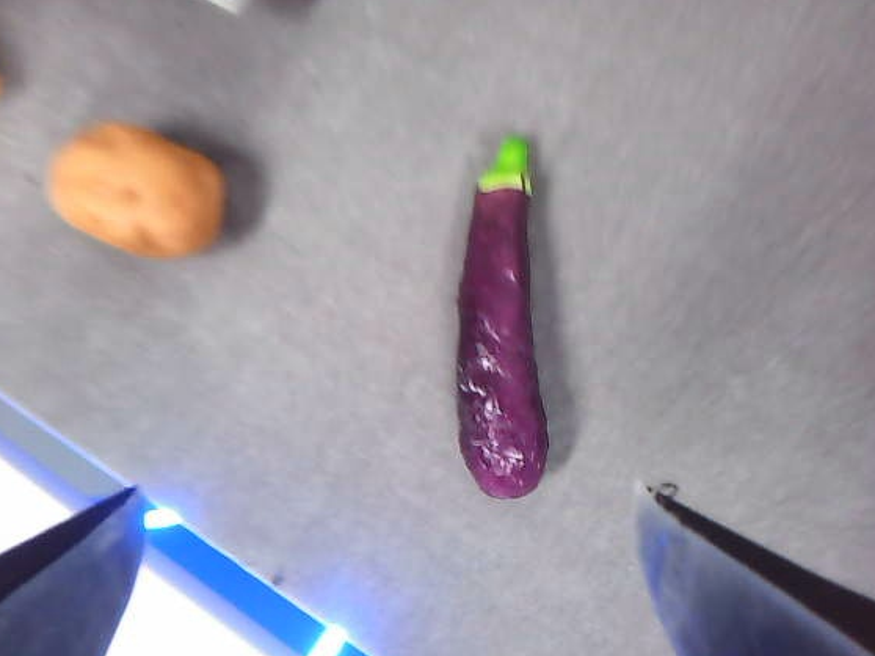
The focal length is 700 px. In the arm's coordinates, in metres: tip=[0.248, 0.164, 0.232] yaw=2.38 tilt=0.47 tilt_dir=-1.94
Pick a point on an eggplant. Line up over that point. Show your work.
Eggplant: pixel (501, 408)
Spot straight below the gripper: (475, 453)
Error right in the picture ≈ 0.011 m
Error up in the picture ≈ 0.020 m
Picture right, in the arm's axes = (cos(yaw), sin(yaw)) = (cos(2.38), sin(2.38)) = (-0.724, 0.690)
Picture up, in the arm's axes = (-sin(yaw), cos(yaw)) = (-0.690, -0.724)
Move = error right * picture right + error up * picture up = 0.011 * (-0.724, 0.690) + 0.020 * (-0.690, -0.724) = (-0.022, -0.007) m
Goal = tip + move = (0.248, 0.164) + (-0.022, -0.007) = (0.226, 0.157) m
Distance to move = sqrt((-0.022)^2 + (-0.007)^2) = 0.023 m
Lined up before the move (within 0.02 m)? 0.023 >= 0.02, so no
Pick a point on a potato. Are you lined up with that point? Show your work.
Potato: pixel (148, 196)
Spot straight below the gripper: (475, 453)
Error right in the picture ≈ -0.153 m
Error up in the picture ≈ 0.117 m
Picture right, in the arm's axes = (cos(yaw), sin(yaw)) = (cos(2.38), sin(2.38)) = (-0.724, 0.690)
Picture up, in the arm's axes = (-sin(yaw), cos(yaw)) = (-0.690, -0.724)
Move = error right * picture right + error up * picture up = -0.153 * (-0.724, 0.690) + 0.117 * (-0.690, -0.724) = (0.030, -0.190) m
Goal = tip + move = (0.248, 0.164) + (0.030, -0.190) = (0.278, -0.026) m
Distance to move = sqrt(0.030^2 + (-0.190)^2) = 0.192 m
Lined up (within 0.02 m)? 0.192 >= 0.02, so no
